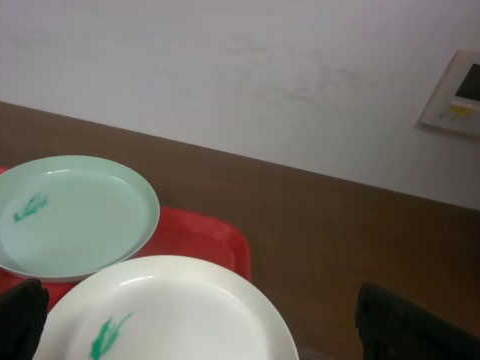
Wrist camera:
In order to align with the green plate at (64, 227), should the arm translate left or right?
Left.
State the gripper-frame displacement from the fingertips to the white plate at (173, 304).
2.3 centimeters left, then 14.7 centimeters down, then 14.1 centimeters forward.
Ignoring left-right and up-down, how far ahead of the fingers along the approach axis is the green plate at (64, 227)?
22.4 centimeters.
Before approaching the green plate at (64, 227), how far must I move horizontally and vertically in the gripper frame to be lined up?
14.7 centimeters left, then 12.2 centimeters down.
